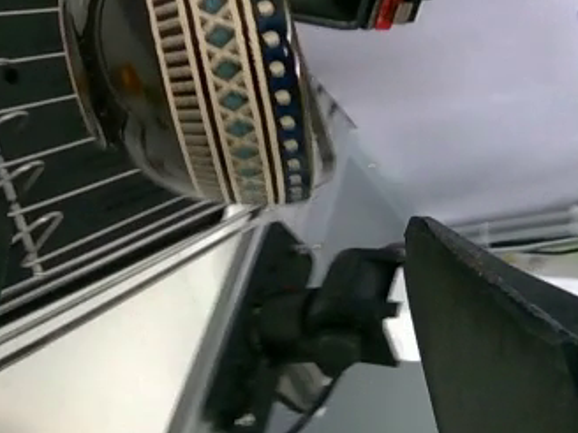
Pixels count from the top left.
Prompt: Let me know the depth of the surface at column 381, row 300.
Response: About 52.9 cm.

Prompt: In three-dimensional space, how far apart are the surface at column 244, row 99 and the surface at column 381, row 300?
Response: About 38.2 cm.

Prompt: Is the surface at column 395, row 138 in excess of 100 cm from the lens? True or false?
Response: False.

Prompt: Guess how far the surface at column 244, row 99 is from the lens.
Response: About 16.6 cm.

